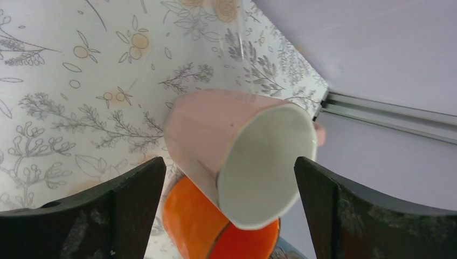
**Question:** Is the mug @ (239, 134) within a radius of 5.5 cm around the gripper fingertips? Format: JSON
**Answer:** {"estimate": true}

**Question:** Is the orange cup less than 5 cm from the gripper's fingertips? Format: JSON
**Answer:** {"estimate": false}

